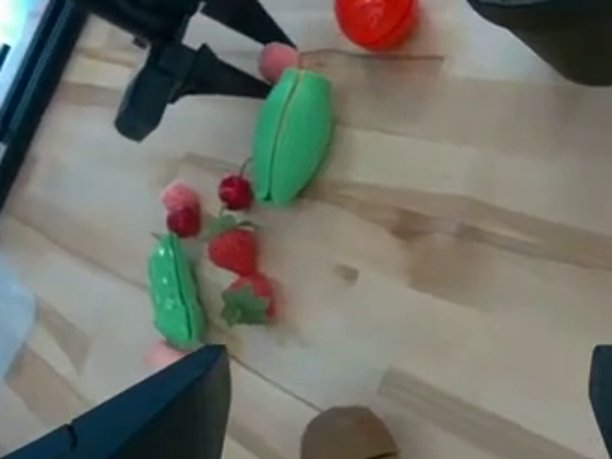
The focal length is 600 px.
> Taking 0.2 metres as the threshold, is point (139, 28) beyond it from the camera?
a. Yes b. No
a
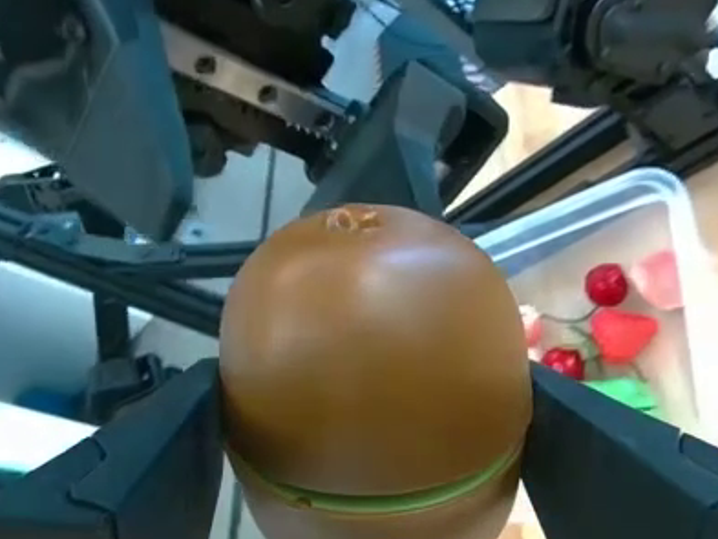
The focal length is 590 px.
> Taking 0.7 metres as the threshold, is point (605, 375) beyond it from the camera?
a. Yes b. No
b
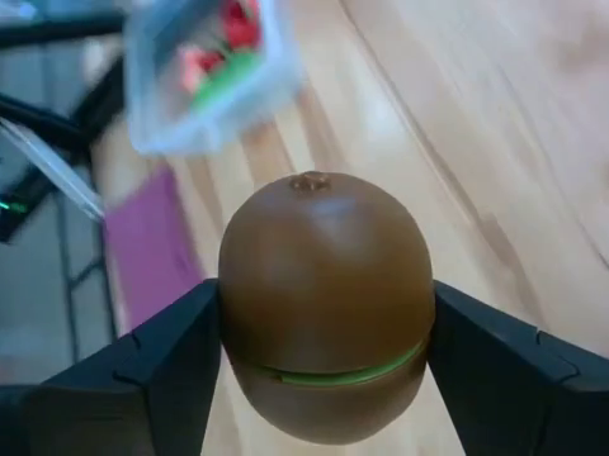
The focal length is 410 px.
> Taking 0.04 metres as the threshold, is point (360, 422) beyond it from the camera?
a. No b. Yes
b
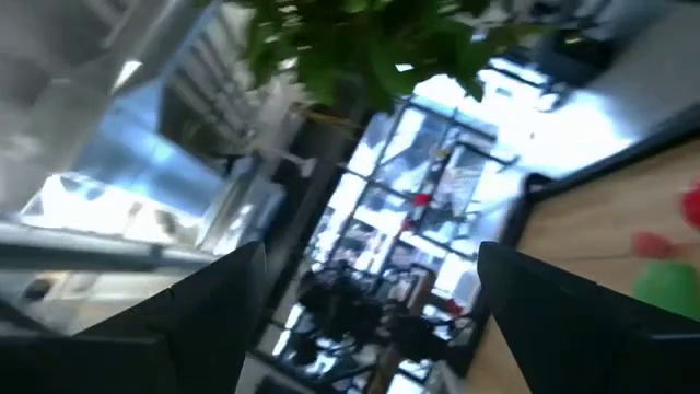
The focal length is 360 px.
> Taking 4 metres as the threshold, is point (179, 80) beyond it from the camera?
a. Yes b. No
b
